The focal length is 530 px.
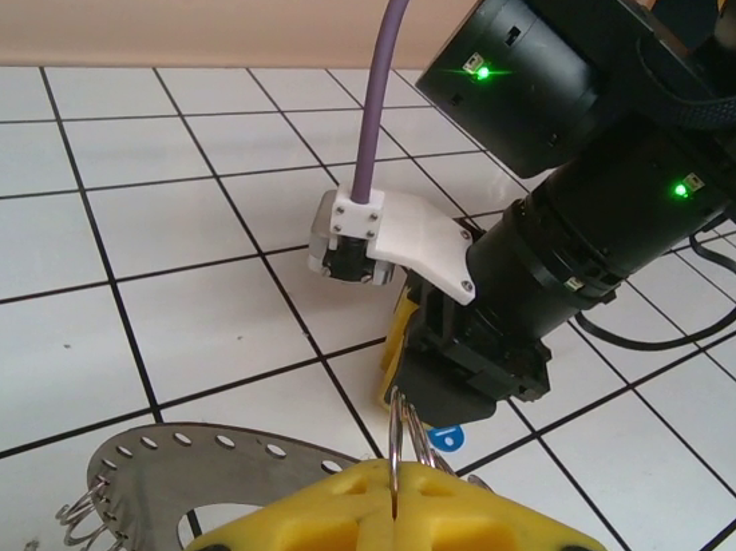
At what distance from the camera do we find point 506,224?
23.7 centimetres

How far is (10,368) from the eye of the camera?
0.279m

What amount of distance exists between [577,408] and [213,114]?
41.4 centimetres

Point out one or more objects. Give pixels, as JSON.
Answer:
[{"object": "flat grey metal keyring", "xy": [185, 462]}]

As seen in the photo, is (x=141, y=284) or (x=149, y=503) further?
(x=141, y=284)

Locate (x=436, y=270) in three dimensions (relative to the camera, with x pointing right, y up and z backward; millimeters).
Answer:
(30, 2, -232)

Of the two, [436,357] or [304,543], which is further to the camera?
[436,357]

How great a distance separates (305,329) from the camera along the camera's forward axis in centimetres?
34.4

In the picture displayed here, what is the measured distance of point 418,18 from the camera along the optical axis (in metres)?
0.722

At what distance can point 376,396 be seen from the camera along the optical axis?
1.033 ft

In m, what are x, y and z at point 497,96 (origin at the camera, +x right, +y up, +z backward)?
(0.046, 0.064, -0.189)

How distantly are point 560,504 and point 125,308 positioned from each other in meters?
0.281

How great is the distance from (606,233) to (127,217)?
1.053ft

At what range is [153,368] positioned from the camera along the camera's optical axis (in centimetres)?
29.8

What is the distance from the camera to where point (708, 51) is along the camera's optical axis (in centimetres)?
19.8

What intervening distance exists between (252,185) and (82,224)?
0.436 feet

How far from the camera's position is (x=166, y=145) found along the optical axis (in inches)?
18.13

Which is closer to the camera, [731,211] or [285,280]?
[731,211]
